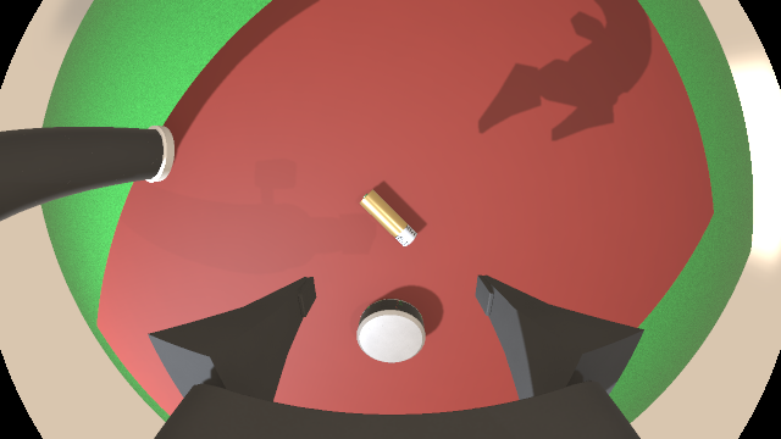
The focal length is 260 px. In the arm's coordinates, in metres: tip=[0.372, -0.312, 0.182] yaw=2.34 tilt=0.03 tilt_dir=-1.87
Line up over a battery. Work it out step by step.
Battery: at (388, 218)
Where the gripper would land: (396, 226)
Gap right in the image ≈ -0.009 m
Gap up in the image ≈ 0.008 m
Image right, in the arm's axes = (cos(yaw), sin(yaw)) = (cos(2.34), sin(2.34)) = (-0.696, 0.718)
Image up, in the arm's axes = (-sin(yaw), cos(yaw)) = (-0.718, -0.696)
Move = gap right × image right + gap up × image up = -0.009 × (-0.696, 0.718) + 0.008 × (-0.718, -0.696) = (0.001, -0.012) m
New position = tip + move = (0.372, -0.312) + (0.001, -0.012) = (0.373, -0.324) m
Distance to move = √(0.001² + (-0.012)²) = 0.012 m
Lined up to begin with (within 0.02 m)? 0.012 < 0.02, so yes
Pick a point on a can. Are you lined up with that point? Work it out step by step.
Can: at (391, 331)
Where the gripper would land: (396, 226)
Gap right in the image ≈ -0.007 m
Gap up in the image ≈ -0.125 m
Image right, in the arm's axes = (cos(yaw), sin(yaw)) = (cos(2.34), sin(2.34)) = (-0.696, 0.718)
Image up, in the arm's axes = (-sin(yaw), cos(yaw)) = (-0.718, -0.696)
Move = gap right × image right + gap up × image up = -0.007 × (-0.696, 0.718) + (-0.125) × (-0.718, -0.696) = (0.095, 0.082) m
New position = tip + move = (0.372, -0.312) + (0.095, 0.082) = (0.467, -0.230) m
Distance to move = √(0.095² + 0.082²) = 0.125 m
Lined up (within 0.02 m)? 0.125 ≥ 0.02, so no
